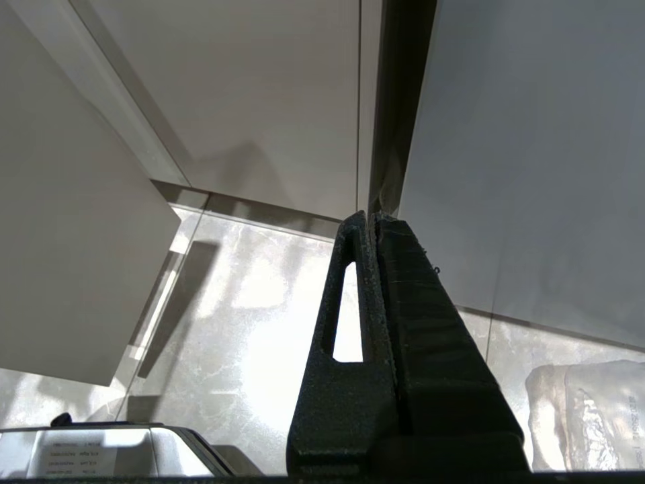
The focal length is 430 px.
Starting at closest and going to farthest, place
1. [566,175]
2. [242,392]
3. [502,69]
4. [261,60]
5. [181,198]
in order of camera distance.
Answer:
1. [502,69]
2. [566,175]
3. [261,60]
4. [242,392]
5. [181,198]

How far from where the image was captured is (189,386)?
0.751 m

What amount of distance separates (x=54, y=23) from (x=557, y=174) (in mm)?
548

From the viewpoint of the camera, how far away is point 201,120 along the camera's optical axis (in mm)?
585

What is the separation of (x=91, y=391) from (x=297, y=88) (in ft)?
2.098

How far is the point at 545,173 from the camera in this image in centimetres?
37.1

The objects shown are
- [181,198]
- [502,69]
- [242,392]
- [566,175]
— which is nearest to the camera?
[502,69]

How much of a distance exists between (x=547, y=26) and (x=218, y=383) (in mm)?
698

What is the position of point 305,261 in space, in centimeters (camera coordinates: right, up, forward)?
(-3.3, -3.6, 83.4)

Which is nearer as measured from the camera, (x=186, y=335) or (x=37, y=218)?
(x=37, y=218)

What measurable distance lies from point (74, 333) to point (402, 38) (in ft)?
1.783

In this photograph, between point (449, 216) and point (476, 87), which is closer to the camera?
point (476, 87)

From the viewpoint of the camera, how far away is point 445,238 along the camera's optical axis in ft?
1.765

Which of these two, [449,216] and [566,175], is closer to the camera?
[566,175]

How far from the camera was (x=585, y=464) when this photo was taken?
24.60 inches

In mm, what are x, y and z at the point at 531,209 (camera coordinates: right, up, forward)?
(211, 33, 427)

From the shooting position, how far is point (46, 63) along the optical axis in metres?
0.439

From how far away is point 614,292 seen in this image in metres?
0.548

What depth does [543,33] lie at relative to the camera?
0.256 meters

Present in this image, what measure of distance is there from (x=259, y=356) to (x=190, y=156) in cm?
36.0

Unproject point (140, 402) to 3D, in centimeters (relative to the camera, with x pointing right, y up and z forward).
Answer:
(-31.4, -27.7, 74.7)

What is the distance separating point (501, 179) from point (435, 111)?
10.6 cm

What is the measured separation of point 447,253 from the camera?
57.5 cm
